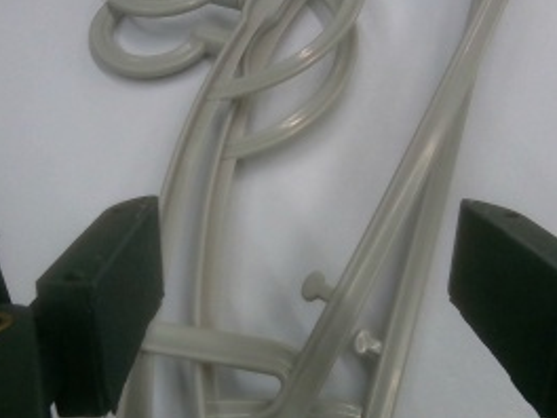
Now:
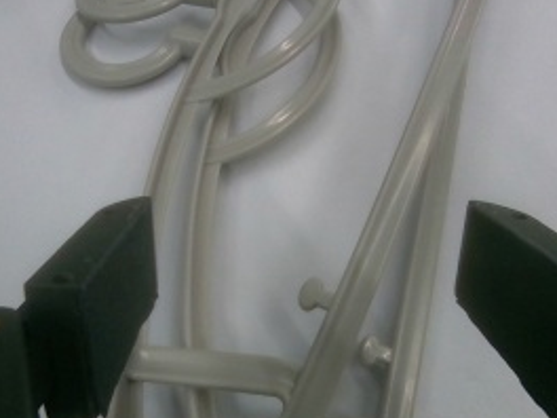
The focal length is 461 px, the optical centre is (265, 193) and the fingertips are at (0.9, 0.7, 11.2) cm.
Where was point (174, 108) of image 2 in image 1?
[196, 105]
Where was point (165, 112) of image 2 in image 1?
[187, 108]
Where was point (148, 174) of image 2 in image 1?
[169, 165]
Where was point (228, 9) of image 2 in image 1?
[253, 13]
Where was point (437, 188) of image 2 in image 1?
[437, 195]
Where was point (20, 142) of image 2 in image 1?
[46, 123]
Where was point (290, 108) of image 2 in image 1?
[303, 113]
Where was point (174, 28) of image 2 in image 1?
[199, 26]
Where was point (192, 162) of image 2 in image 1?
[210, 156]
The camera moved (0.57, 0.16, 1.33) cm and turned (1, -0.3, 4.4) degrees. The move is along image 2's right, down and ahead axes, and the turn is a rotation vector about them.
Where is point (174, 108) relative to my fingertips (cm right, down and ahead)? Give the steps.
Match in image 1: (196, 105)
Lens distortion: small
With the camera's turn undone = (196, 105) rotated by (-1, 0.3, -4.4) degrees = (192, 119)
Disparity in x = 192 - 174 = 18 px
Pixels from centre = 192 - 265 = -73 px
Depth = (focal length * move right - pixels from centre * move ahead) / disparity = (461 * 0.57 - (-73) * 1.33) / 18 = (262.77 - (-97.09)) / 18 = 359.86 / 18 = 20.0 cm
Right of the camera = (x - centre x) * depth / focal length = (174 - 265) * 20.0 / 461 = -3.9 cm
Down from the camera = (y - centre y) * depth / focal length = (108 - 193) * 20.0 / 461 = -3.7 cm
From the fingertips = (right, down, depth) - fingertips = (-3.9, -3.7, 20.0) - (0.9, 0.7, 11.2) = (-4.8, -4.4, 8.8) cm
Between the fingers? no
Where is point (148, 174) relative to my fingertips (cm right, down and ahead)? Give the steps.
Match in image 1: (169, 165)
Lens distortion: small
With the camera's turn undone = (169, 165) rotated by (-1, 0.3, -4.4) degrees = (170, 180)
Disparity in x = 170 - 148 = 22 px
Pixels from centre = 170 - 265 = -95 px
Depth = (focal length * move right - pixels from centre * move ahead) / disparity = (461 * 0.57 - (-95) * 1.33) / 22 = (262.77 - (-126.35)) / 22 = 389.12 / 22 = 17.7 cm
Right of the camera = (x - centre x) * depth / focal length = (148 - 265) * 17.7 / 461 = -4.5 cm
Down from the camera = (y - centre y) * depth / focal length = (174 - 193) * 17.7 / 461 = -0.7 cm
From the fingertips = (right, down, depth) - fingertips = (-4.5, -0.7, 17.7) - (0.9, 0.7, 11.2) = (-5.4, -1.4, 6.5) cm
Between the fingers? no
